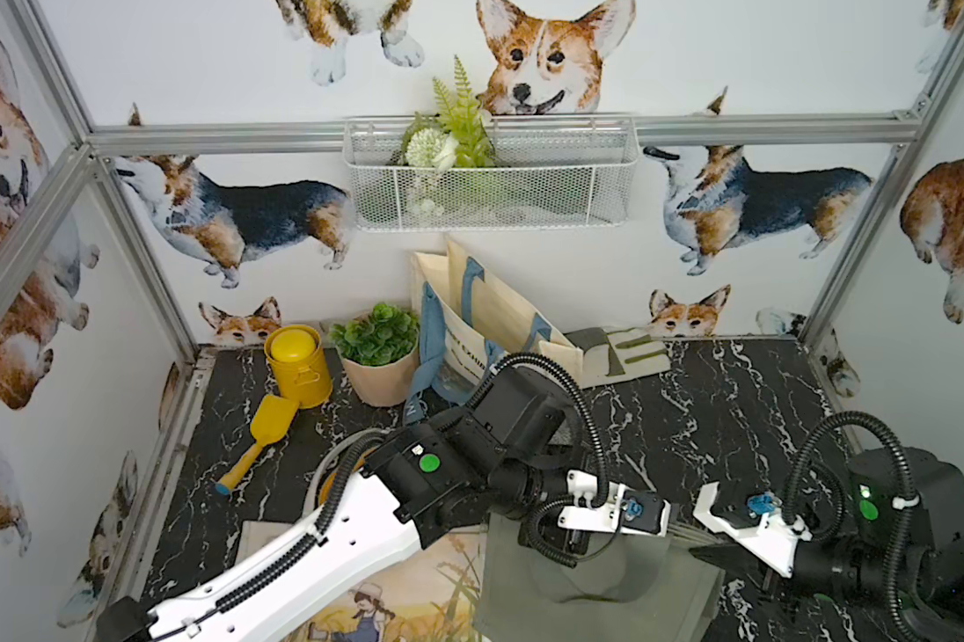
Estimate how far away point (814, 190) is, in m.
1.045
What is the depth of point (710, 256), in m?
1.147
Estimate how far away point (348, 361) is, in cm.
105.8
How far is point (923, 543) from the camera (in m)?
0.456
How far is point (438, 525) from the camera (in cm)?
49.0
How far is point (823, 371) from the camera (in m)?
1.263
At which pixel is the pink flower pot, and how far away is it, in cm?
(384, 385), 109.1 cm
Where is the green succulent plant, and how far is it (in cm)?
(386, 334), 105.0 cm
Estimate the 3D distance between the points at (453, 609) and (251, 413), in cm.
50.6
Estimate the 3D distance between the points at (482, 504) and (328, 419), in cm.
67.9
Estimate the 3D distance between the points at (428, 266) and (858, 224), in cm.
71.3
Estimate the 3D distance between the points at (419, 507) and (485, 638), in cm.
45.7
